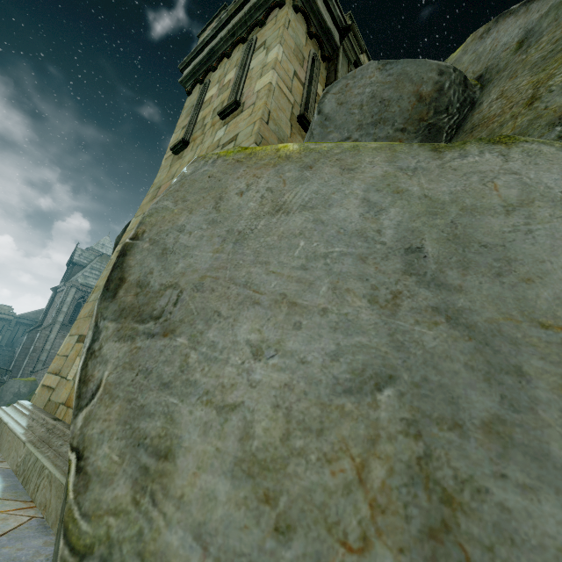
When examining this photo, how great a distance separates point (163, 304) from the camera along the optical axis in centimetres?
117

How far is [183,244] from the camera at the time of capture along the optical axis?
1.33 meters

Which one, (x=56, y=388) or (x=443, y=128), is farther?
(x=56, y=388)

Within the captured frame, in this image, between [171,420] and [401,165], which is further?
[401,165]

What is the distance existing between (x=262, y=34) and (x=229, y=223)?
6418 millimetres

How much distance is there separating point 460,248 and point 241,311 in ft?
2.75

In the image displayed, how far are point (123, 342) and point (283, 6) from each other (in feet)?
23.7

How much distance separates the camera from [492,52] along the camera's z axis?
2594 mm

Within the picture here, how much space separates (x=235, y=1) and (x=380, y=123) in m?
7.66

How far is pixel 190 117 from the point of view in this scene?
656cm

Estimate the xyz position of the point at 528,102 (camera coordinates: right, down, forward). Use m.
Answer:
(1.50, -1.09, 1.71)

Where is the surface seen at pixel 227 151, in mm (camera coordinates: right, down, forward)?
(-336, -819, 1776)

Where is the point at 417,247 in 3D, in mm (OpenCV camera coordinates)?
(514, -127, 1059)

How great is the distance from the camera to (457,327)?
869mm

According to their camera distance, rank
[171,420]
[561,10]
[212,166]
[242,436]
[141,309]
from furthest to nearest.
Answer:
[561,10]
[212,166]
[141,309]
[171,420]
[242,436]

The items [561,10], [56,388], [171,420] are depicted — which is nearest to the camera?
[171,420]

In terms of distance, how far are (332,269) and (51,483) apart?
3070 millimetres

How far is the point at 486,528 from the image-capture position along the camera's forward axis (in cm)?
61

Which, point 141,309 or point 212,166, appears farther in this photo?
point 212,166

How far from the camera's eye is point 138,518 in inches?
29.5

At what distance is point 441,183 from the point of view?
1.20 meters

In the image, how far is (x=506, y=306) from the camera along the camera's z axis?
879 mm

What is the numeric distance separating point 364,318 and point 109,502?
92 cm
